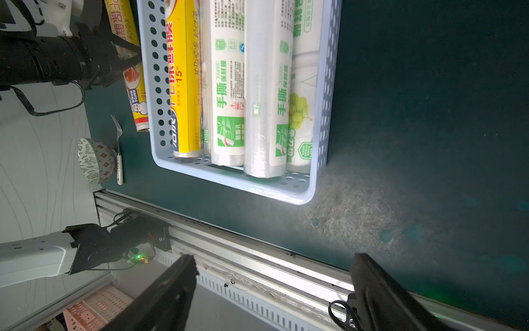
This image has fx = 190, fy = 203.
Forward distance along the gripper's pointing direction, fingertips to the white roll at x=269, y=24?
13 cm.

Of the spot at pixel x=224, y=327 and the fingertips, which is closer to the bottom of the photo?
The spot at pixel x=224, y=327.

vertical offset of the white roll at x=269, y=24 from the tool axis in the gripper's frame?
12 cm up.

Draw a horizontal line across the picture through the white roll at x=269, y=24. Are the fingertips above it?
No.

